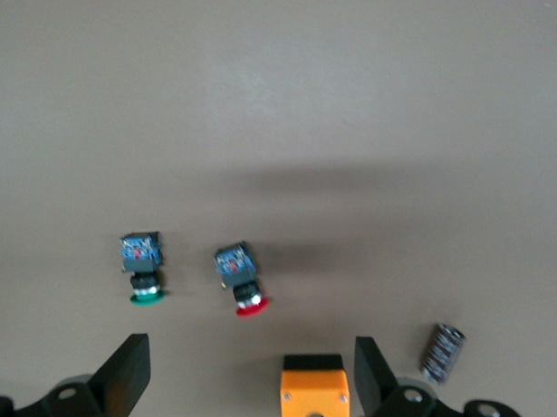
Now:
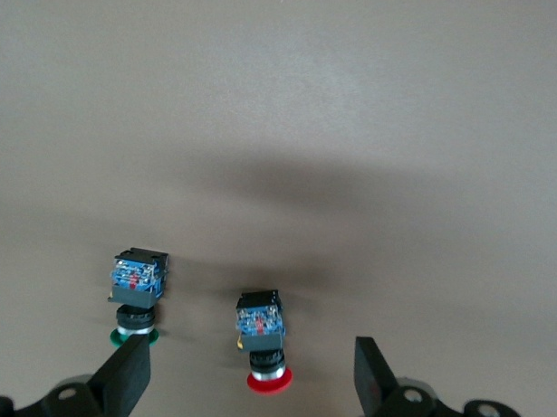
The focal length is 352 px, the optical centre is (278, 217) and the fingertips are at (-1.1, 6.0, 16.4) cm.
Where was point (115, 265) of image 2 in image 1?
[122, 244]
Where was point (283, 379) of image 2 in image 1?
[261, 304]
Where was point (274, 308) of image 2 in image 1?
[240, 250]
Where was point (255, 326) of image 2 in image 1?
[230, 267]
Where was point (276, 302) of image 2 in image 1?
[242, 247]
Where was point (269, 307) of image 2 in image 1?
[236, 250]
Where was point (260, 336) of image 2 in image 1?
[235, 274]
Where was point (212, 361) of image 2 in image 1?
[209, 307]
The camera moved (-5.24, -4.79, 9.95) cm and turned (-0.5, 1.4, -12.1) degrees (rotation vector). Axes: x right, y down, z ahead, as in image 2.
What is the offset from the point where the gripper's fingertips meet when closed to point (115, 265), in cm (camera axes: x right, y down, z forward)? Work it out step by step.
Same point in image 1: (122, 244)
Lens distortion: small
Corrected for the turn = (122, 244) rotated by (0.5, -1.4, 12.1) degrees = (110, 207)
Parallax in y = 207 - 265 = -58 px
Pixels from centre = 207 - 217 = -10 px
Depth = (focal length · move down - pixels from centre · move ahead) / parallax = (352 · (-4.79) - (-10) · 9.95) / (-58) = (-1686.08 - (-99.5)) / (-58) = -1586.58 / (-58) = 27.4 cm
Right of the camera = (x - centre x) · depth / focal length = (115 - 278) · 27.4 / 352 = -12.7 cm
Down from the camera = (y - centre y) · depth / focal length = (265 - 217) · 27.4 / 352 = 3.7 cm
Offset = (right, down, depth) - fingertips = (-12.7, 3.7, 27.4) - (-1.1, 6.0, 16.4) = (-11.6, -2.3, 11.0) cm
Between the fingers? no
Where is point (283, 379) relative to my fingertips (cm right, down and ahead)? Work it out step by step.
Same point in image 1: (261, 304)
Lens distortion: small
Corrected for the turn = (261, 304) rotated by (0.5, -1.4, 12.1) degrees = (235, 295)
Parallax in y = 295 - 379 = -84 px
Pixels from centre = 295 - 217 = 78 px
Depth = (focal length · move down - pixels from centre · move ahead) / parallax = (352 · (-4.79) - 78 · 9.95) / (-84) = (-1686.08 - 776.1) / (-84) = -2462.18 / (-84) = 29.3 cm
Right of the camera ≈ 0.5 cm
Down from the camera ≈ 13.7 cm
Offset = (right, down, depth) - fingertips = (0.5, 13.7, 29.3) - (-1.1, 6.0, 16.4) = (1.6, 7.7, 12.9) cm
Between the fingers? no
